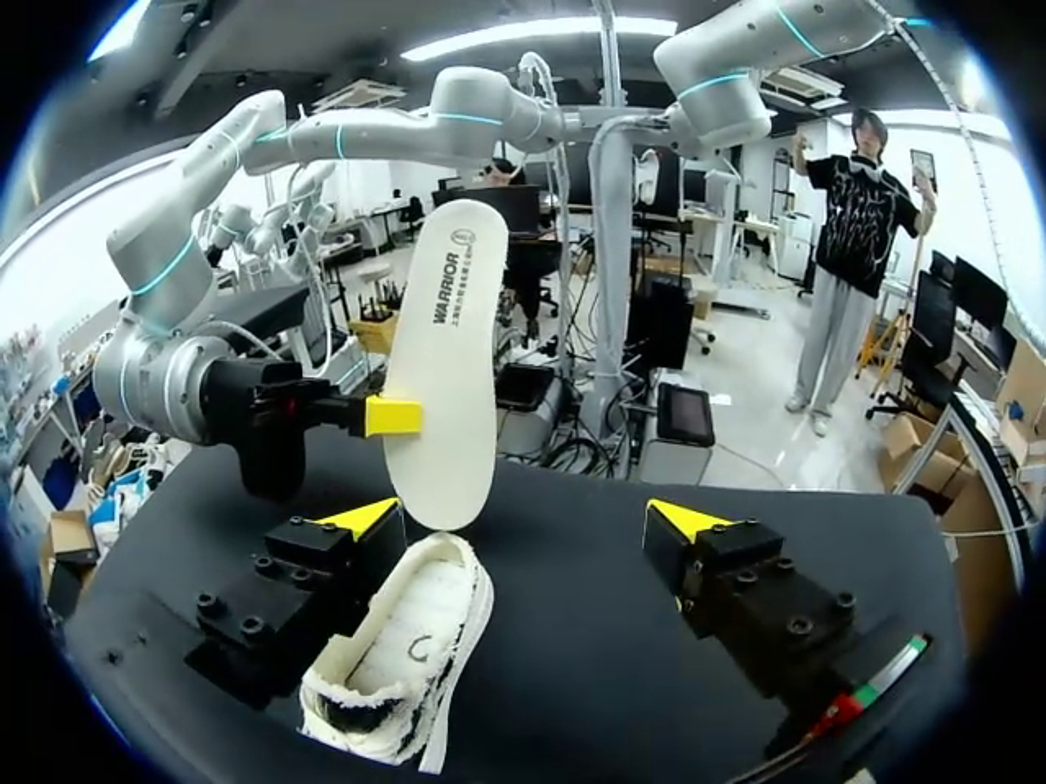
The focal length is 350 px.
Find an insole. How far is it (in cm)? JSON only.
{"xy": [445, 384], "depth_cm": 23.5}
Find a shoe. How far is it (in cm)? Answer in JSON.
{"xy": [402, 663], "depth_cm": 18.5}
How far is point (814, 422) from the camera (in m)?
1.429
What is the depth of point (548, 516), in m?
0.315
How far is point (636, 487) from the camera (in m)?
0.337
